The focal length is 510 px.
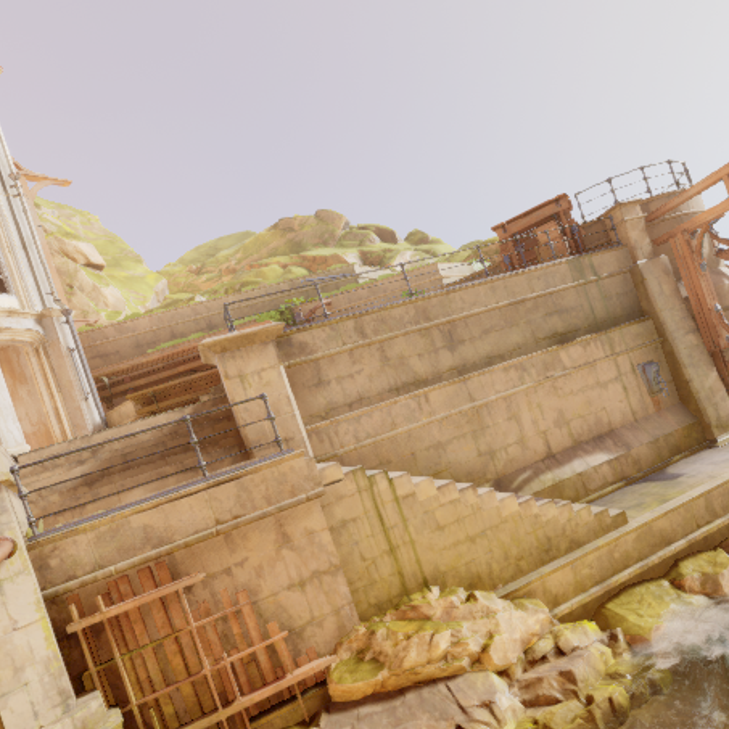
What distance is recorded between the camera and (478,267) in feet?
69.8

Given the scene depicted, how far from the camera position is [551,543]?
28.8ft

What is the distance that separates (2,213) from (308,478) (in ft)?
49.7

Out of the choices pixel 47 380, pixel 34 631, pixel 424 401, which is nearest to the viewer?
pixel 34 631

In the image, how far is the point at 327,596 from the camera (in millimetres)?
7673

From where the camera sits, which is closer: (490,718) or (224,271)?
(490,718)

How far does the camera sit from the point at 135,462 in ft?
34.5

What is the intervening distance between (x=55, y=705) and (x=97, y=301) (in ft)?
64.4

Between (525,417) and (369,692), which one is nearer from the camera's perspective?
(369,692)

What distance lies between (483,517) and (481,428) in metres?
3.46

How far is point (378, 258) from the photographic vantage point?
2995cm

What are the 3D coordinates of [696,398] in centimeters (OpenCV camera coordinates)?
(880, 91, 1287)

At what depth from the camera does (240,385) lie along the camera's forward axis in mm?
10255

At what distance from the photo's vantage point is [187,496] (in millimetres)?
7524

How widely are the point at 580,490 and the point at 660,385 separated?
3.82m

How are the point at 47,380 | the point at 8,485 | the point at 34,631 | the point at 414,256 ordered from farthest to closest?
the point at 414,256
the point at 47,380
the point at 8,485
the point at 34,631

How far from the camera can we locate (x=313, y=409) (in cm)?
1114

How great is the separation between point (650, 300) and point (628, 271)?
101 centimetres

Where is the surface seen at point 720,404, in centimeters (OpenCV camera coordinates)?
(951, 109, 1289)

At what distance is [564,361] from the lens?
12683 mm

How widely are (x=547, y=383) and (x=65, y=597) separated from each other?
10.5m

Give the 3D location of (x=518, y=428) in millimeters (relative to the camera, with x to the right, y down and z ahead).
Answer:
(3745, 1578, 12002)

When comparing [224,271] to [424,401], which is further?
[224,271]
